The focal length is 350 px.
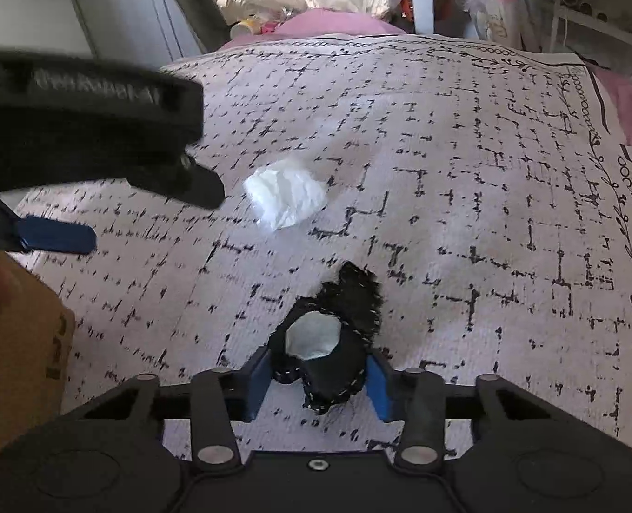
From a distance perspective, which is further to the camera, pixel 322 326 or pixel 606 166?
pixel 606 166

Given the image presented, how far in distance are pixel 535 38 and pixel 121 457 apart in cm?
98.8

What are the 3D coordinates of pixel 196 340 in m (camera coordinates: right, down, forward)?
(-0.068, 0.047, 0.185)

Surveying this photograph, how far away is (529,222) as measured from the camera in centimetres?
19.7

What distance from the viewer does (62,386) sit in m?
0.184

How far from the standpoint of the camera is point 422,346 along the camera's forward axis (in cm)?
16.0

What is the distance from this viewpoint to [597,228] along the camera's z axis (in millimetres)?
184

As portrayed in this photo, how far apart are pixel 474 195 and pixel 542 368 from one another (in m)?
0.121

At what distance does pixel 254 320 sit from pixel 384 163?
14.6 cm

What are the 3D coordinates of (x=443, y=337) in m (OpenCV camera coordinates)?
(0.063, 0.040, 0.162)

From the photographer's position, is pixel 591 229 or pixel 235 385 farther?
pixel 591 229

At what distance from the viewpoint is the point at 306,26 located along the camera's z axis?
562 millimetres

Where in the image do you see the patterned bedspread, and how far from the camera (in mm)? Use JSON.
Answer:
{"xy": [470, 174], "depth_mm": 227}

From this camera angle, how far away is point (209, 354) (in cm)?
17.8

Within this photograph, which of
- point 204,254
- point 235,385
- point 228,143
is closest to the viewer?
point 235,385

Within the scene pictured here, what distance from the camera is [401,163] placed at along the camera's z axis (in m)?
0.244

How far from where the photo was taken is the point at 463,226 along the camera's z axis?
0.657ft

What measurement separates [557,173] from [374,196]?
0.510ft
